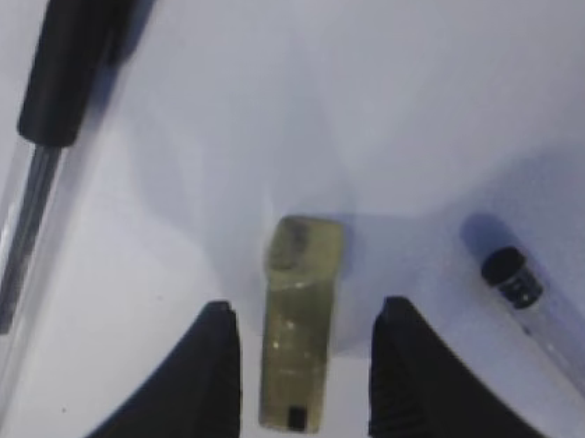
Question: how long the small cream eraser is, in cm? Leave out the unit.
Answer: 3.8

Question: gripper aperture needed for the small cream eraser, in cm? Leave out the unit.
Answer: 1.2

